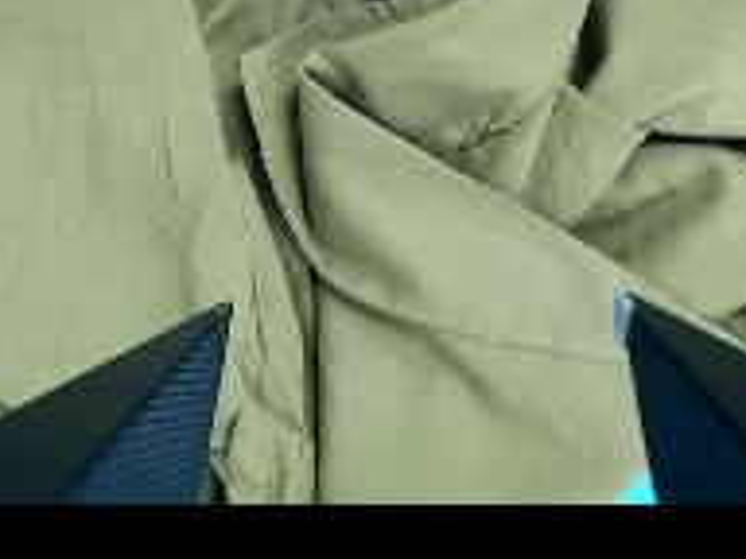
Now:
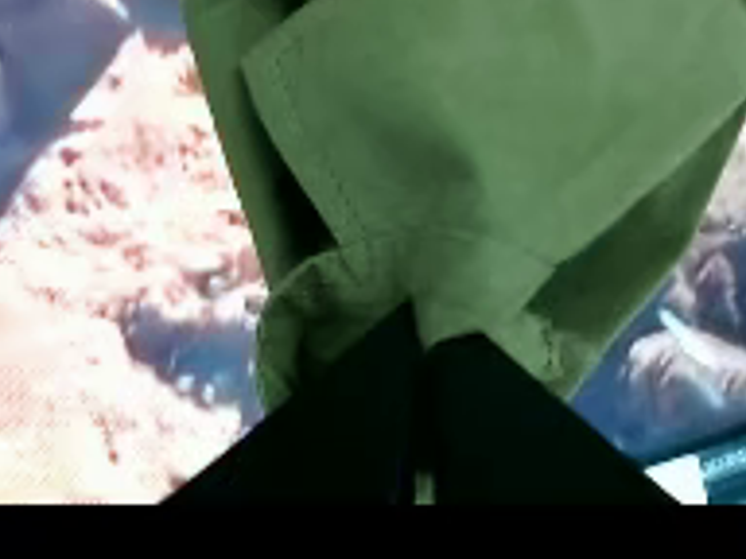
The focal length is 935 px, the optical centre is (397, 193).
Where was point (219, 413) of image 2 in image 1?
out of view
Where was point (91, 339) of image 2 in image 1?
out of view
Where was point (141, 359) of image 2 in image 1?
out of view
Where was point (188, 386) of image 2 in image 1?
out of view
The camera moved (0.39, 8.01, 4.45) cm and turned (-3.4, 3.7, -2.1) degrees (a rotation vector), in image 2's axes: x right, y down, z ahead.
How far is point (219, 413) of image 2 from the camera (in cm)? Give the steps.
In image 1: out of view, so can't triangulate
Estimated depth ≈ 27.0 cm
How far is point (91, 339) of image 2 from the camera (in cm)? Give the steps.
In image 1: out of view, so can't triangulate
Estimated depth ≈ 25.9 cm
